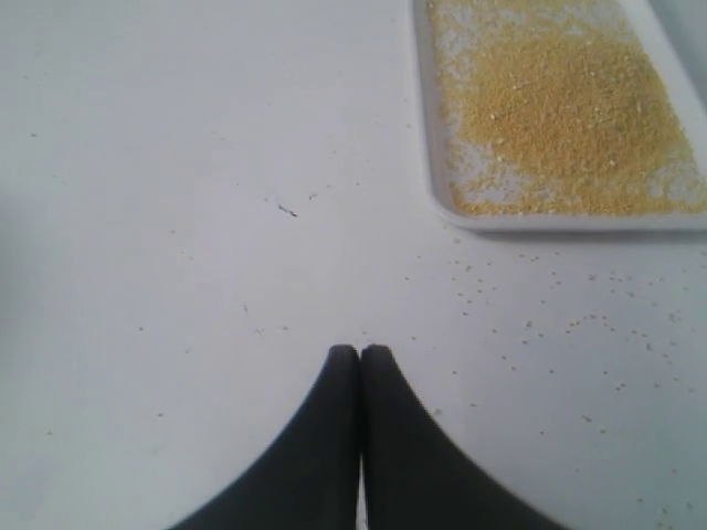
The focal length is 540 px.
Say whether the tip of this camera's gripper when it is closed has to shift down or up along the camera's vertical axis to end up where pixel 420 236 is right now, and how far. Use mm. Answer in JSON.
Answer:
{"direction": "up", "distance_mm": 34}

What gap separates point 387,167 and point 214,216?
0.11 m

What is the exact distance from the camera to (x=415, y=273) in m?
0.31

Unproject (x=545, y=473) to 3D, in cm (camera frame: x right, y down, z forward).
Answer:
(8.7, 10.5, 24.7)

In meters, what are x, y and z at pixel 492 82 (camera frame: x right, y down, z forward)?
(0.101, -0.114, 0.394)

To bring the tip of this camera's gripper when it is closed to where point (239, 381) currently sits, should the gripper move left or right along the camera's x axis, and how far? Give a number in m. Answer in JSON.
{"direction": "left", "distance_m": 0.058}

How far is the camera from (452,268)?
1.016ft

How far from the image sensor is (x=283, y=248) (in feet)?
1.04

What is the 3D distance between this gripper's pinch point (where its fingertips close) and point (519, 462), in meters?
0.17

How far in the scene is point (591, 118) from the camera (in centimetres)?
36.6

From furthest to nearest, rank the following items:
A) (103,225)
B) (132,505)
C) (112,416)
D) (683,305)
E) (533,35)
(533,35)
(103,225)
(683,305)
(112,416)
(132,505)

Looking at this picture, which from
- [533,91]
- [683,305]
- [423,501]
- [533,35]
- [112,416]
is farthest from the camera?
[533,35]

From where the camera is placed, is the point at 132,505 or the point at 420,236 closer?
the point at 132,505

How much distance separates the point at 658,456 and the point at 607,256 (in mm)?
109

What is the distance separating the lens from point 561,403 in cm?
26.5

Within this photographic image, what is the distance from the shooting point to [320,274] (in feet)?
1.01

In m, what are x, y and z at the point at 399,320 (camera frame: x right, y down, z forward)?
(0.025, 0.043, 0.291)

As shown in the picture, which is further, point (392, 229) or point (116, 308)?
point (392, 229)

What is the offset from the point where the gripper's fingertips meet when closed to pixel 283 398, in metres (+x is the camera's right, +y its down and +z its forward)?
(-0.035, 0.046, 0.147)

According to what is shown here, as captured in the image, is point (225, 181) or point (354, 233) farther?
point (225, 181)

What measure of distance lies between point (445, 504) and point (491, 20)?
43.6 cm

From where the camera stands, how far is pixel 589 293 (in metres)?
0.30

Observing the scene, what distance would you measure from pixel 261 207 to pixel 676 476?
25.4 cm

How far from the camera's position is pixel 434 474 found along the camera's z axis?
0.232 feet

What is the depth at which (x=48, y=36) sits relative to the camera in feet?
1.43

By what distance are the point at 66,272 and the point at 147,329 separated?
63 mm

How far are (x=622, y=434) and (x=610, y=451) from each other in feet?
0.04
